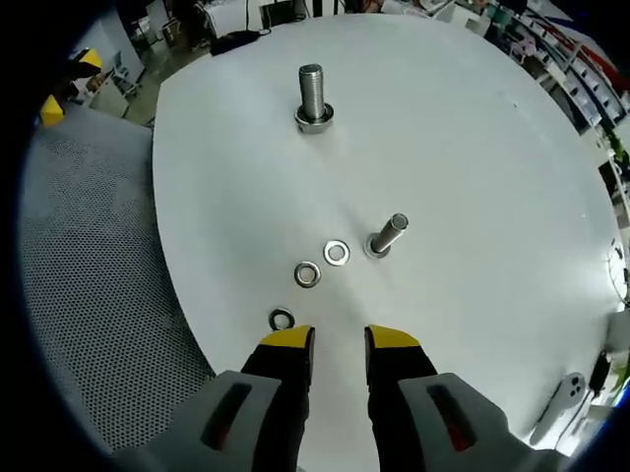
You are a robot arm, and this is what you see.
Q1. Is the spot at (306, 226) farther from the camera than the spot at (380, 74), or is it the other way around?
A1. The spot at (380, 74)

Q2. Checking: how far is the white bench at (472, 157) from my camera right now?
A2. Roughly 18.3 cm

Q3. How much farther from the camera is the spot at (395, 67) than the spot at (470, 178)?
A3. Roughly 5.2 cm

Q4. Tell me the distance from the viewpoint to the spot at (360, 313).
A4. Roughly 14.4 cm

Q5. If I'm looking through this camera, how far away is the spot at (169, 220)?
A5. Roughly 16.2 cm

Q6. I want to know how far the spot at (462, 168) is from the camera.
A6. Roughly 17.8 cm

